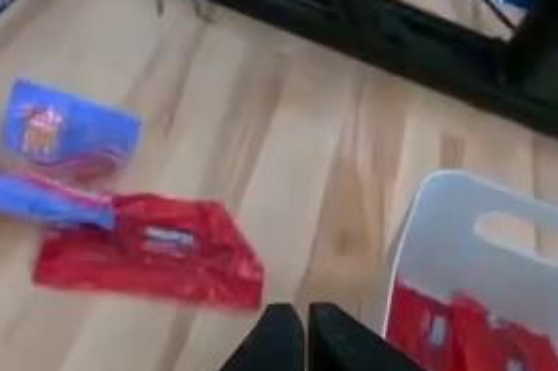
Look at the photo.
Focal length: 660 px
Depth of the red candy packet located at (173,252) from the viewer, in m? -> 0.330 m
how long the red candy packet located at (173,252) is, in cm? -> 10.5 cm
